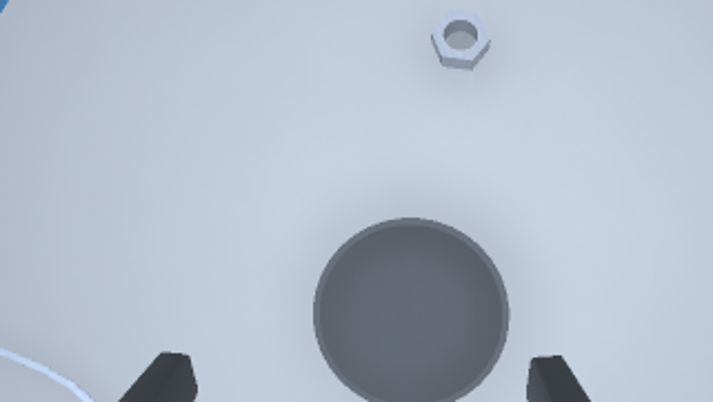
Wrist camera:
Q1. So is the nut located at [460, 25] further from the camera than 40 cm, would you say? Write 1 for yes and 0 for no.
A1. 0

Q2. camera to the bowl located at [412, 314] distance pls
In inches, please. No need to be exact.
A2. 9 in from the camera.

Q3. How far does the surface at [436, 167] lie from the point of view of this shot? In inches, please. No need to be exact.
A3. That's 9 in.

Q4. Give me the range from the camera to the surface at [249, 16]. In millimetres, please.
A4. 261 mm from the camera.

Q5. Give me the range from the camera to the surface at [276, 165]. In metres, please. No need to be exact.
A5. I'd say 0.25 m.

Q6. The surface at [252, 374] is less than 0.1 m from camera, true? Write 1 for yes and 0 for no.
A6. 0

